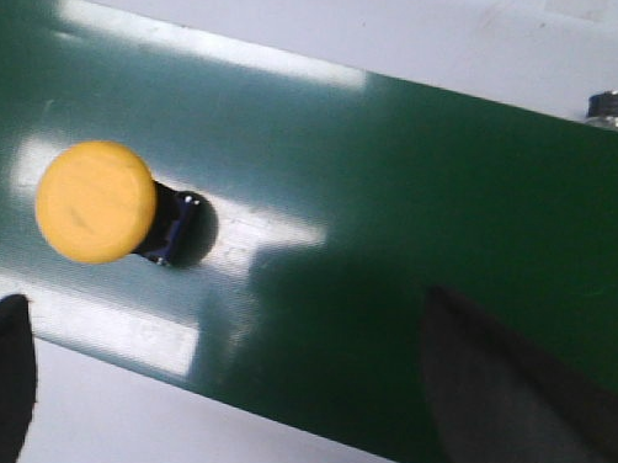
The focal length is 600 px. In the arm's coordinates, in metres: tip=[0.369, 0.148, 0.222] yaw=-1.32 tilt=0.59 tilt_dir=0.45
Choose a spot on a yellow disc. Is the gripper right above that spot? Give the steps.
Yellow disc: pixel (96, 201)
Where the gripper would land: (282, 320)
Gap right in the image ≈ -0.048 m
Gap up in the image ≈ 0.036 m
Image right, in the arm's axes = (cos(yaw), sin(yaw)) = (cos(-1.32), sin(-1.32)) = (0.248, -0.969)
Image up, in the arm's axes = (-sin(yaw), cos(yaw)) = (0.969, 0.248)
Move = gap right · image right + gap up · image up = -0.048 · (0.248, -0.969) + 0.036 · (0.969, 0.248) = (0.023, 0.055) m
New position = tip + move = (0.369, 0.148) + (0.023, 0.055) = (0.392, 0.203) m
Distance to move = √(0.023² + 0.055²) = 0.060 m
Lined up (within 0.02 m)? 0.060 ≥ 0.02, so no
